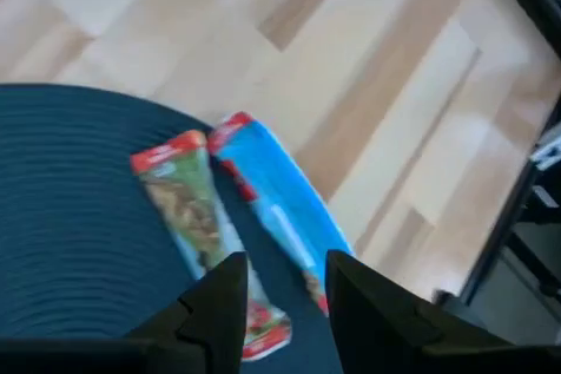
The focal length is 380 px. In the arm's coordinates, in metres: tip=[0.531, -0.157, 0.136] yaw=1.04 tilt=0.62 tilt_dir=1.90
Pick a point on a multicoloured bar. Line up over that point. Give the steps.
Multicoloured bar: at (196, 211)
Spot straight below the gripper: (188, 257)
Offset right in the image ≈ 0.002 m
Offset up in the image ≈ 0.024 m
Image right, in the arm's axes = (cos(yaw), sin(yaw)) = (cos(1.04), sin(1.04)) = (0.506, 0.862)
Image up, in the arm's axes = (-sin(yaw), cos(yaw)) = (-0.862, 0.506)
Move = offset right × image right + offset up × image up = 0.002 × (0.506, 0.862) + 0.024 × (-0.862, 0.506) = (-0.020, 0.014) m
Target = tip + move = (0.531, -0.157) + (-0.020, 0.014) = (0.511, -0.143) m
Length of the move = √((-0.020)² + 0.014²) = 0.024 m
Lined up before the move (within 0.02 m)? 0.024 ≥ 0.02, so no
